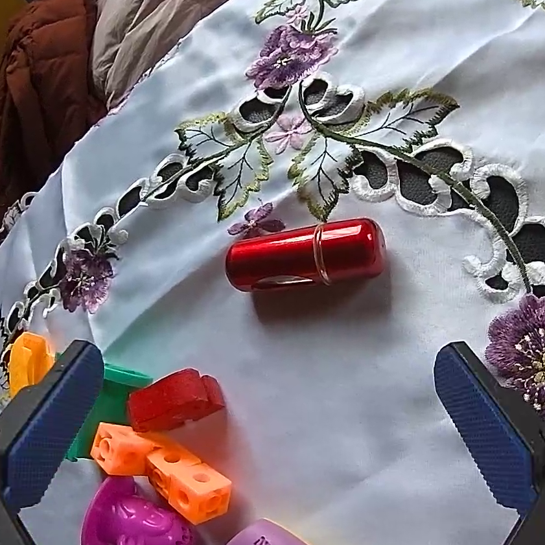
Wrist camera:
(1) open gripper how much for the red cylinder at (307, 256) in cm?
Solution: 2.3 centimeters
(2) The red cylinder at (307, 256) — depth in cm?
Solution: 16.2 centimeters
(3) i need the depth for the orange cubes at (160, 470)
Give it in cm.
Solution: 14.9 centimeters
